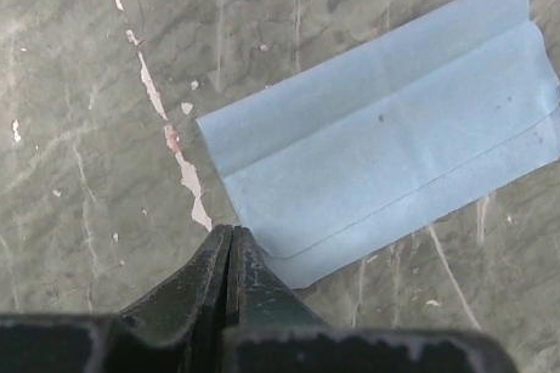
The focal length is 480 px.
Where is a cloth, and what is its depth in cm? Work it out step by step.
Pixel: (386, 128)
Opposite edges: (236, 210), (551, 63)
Size in pixels = sqrt((551 - 236)**2 + (210 - 63)**2) = 348 px
True size ~ 13.9 cm
Distance from the camera = focal length * true size / size in pixels = 480 * 13.9 / 348 = 19.2 cm
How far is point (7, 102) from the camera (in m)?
0.163
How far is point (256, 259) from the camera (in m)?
0.114
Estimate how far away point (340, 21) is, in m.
0.178
